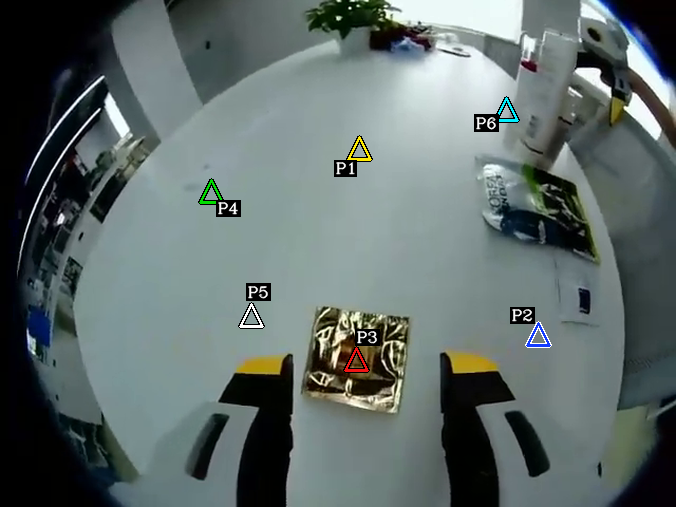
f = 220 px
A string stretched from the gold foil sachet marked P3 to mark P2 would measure 0.138 m.
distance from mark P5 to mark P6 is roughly 0.510 m
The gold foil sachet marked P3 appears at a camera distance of 0.134 m.
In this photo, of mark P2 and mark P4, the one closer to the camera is mark P2.
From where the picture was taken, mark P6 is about 0.286 m away.
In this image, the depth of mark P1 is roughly 0.235 m.
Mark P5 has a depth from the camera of 0.156 m.
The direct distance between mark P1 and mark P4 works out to 0.200 m.
